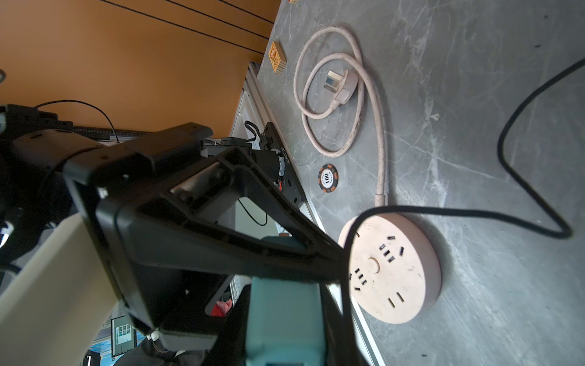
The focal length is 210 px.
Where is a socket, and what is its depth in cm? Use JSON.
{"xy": [395, 270], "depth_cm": 19.5}
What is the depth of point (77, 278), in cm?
8.1
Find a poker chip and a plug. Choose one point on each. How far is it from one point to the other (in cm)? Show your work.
Poker chip: at (327, 173), depth: about 30.8 cm
Plug: at (340, 84), depth: about 25.2 cm
Difference in the image plane: about 10.0 cm
Depth difference = 30.8 - 25.2 = 5.6 cm
Straight-line distance = sqrt(difference in the image plane^2 + depth difference^2) = sqrt(10.0^2 + 5.6^2) = 11.5 cm
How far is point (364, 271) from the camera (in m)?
0.224
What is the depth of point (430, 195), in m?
0.194
